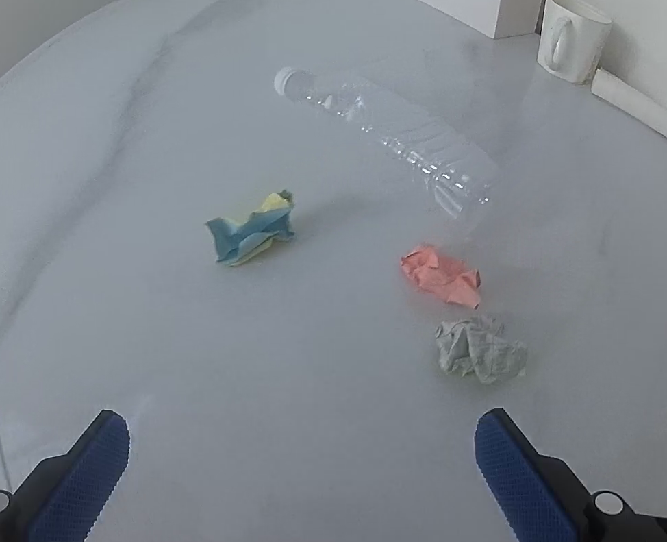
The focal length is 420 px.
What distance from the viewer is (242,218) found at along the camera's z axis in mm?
320

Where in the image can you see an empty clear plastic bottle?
[390,133]

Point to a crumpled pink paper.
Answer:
[442,275]

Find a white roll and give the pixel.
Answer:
(644, 109)

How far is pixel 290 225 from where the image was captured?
0.990ft

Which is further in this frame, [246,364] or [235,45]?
[235,45]

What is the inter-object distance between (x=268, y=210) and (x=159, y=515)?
0.205 m

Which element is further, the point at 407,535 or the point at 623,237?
the point at 623,237

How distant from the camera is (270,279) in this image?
29.0 centimetres

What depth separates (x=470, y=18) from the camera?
0.509 meters

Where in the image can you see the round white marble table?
(97, 325)

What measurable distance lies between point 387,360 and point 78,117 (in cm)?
45.9

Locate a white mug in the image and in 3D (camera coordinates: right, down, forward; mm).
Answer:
[572, 38], at (290, -280, 390)

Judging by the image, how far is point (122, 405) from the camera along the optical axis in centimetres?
24.0

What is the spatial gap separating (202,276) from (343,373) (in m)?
0.123

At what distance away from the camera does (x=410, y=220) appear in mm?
314

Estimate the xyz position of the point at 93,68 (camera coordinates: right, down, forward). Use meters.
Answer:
(-0.349, -0.310, 0.503)

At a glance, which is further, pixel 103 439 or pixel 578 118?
pixel 578 118

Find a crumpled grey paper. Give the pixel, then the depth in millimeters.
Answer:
(479,350), 230 millimeters

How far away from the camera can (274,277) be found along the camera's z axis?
290mm

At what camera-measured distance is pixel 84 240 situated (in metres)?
0.316

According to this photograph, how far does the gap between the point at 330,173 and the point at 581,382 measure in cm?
25.0

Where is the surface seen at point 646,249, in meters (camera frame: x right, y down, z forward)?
(0.279, -0.024, 0.300)
